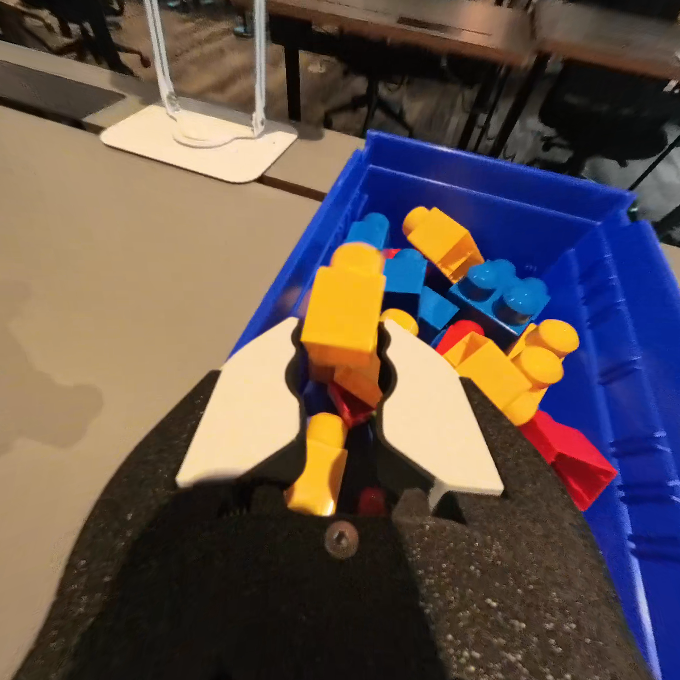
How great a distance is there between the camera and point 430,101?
2.53 m

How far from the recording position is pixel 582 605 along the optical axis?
0.147ft

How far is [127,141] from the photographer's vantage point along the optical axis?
37.4 cm

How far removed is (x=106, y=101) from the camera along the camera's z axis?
43.2cm

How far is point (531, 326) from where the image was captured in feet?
0.71

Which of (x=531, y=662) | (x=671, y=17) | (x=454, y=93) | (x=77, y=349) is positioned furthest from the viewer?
(x=454, y=93)

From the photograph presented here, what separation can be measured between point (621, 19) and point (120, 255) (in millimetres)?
2143

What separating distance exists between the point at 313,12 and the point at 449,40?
0.55m

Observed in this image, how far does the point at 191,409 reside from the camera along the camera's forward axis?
7.7 cm

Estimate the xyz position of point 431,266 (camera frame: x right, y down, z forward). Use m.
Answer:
(0.075, -0.060, 0.233)

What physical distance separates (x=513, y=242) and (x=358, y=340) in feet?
0.77

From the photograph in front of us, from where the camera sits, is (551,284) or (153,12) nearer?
(551,284)

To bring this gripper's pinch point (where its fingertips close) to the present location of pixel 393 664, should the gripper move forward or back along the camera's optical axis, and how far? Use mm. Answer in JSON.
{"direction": "back", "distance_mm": 106}

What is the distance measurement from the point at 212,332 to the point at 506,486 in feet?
0.77

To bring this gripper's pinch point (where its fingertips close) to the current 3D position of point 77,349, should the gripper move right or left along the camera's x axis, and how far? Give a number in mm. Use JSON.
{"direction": "left", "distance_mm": 206}

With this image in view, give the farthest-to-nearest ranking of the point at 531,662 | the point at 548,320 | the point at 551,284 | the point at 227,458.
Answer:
the point at 551,284 > the point at 548,320 > the point at 227,458 > the point at 531,662

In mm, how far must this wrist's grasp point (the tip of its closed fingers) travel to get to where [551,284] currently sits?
234

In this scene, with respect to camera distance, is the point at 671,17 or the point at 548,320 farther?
the point at 671,17

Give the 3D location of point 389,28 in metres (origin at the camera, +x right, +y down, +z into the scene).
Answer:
(0.188, -1.187, 1.088)

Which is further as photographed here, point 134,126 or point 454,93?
point 454,93

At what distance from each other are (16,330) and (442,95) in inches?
138.02

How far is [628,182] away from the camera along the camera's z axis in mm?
1984

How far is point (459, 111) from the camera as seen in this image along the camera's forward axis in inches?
97.46

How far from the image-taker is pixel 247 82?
7.983 feet

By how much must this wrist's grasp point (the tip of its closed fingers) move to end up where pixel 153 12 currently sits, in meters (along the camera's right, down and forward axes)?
(-0.230, -0.394, 0.209)

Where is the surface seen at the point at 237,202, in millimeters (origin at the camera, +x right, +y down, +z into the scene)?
(-120, -162, 335)

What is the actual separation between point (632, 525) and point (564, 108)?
6.779 feet
